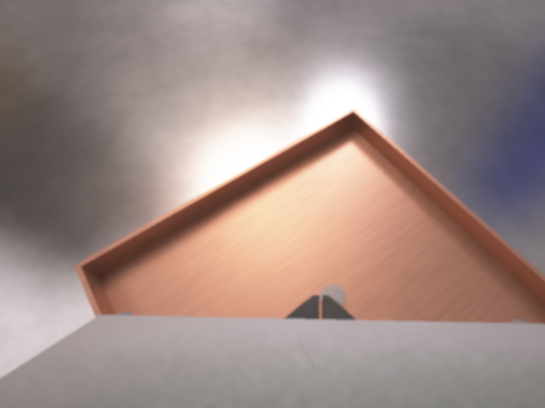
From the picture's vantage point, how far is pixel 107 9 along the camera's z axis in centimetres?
53.0

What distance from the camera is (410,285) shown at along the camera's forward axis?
0.26 metres

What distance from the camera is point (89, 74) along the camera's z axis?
453 mm

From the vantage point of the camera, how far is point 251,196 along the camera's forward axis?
0.32m

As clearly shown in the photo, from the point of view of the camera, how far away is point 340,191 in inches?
12.31

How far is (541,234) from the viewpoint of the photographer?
0.26 metres

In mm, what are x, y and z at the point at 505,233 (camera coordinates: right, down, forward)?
(212, 27, 269)

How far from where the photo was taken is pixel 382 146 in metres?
0.32

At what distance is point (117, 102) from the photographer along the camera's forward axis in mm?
420

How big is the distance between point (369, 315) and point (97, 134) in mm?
346

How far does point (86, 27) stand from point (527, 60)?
0.59 metres

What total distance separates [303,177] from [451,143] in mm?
164

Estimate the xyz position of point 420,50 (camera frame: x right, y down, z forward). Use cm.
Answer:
(19.3, -19.9, 41.1)

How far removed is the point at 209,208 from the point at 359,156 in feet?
0.52

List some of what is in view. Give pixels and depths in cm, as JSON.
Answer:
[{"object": "tray", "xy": [321, 238], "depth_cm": 28.9}, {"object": "coin", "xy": [335, 293], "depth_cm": 26.0}]
